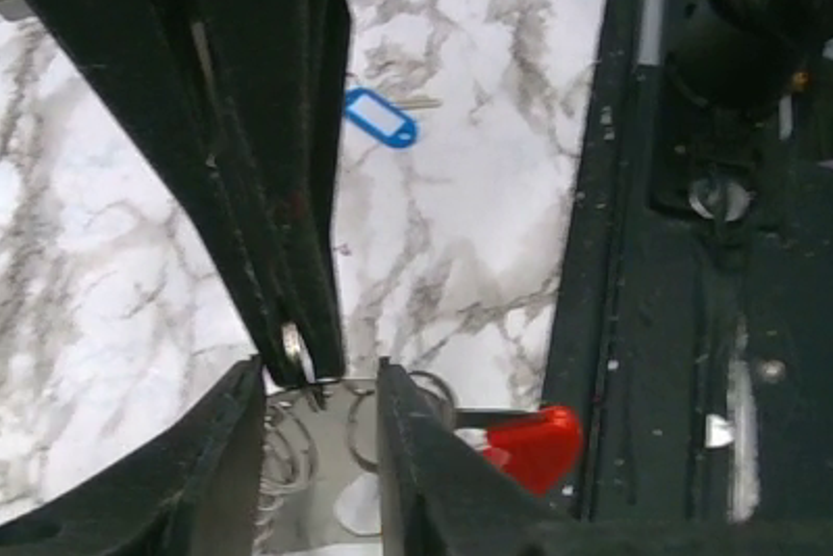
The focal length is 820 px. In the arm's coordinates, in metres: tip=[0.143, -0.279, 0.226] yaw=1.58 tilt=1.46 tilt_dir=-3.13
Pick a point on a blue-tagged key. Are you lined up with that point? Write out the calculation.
Blue-tagged key: pixel (371, 111)
Going straight down, the gripper lands at: (320, 385)
Error right in the image ~ 0.019 m
Error up in the image ~ 0.268 m
Image right, in the arm's axes = (cos(yaw), sin(yaw)) = (cos(1.58), sin(1.58)) = (-0.009, 1.000)
Image up, in the arm's axes = (-sin(yaw), cos(yaw)) = (-1.000, -0.009)
Move = error right * image right + error up * image up = 0.019 * (-0.009, 1.000) + 0.268 * (-1.000, -0.009) = (-0.268, 0.017) m
New position = tip + move = (0.143, -0.279) + (-0.268, 0.017) = (-0.125, -0.262) m
Length of the move = sqrt((-0.268)**2 + 0.017**2) = 0.269 m
Lined up (within 0.02 m)? 0.269 >= 0.02, so no
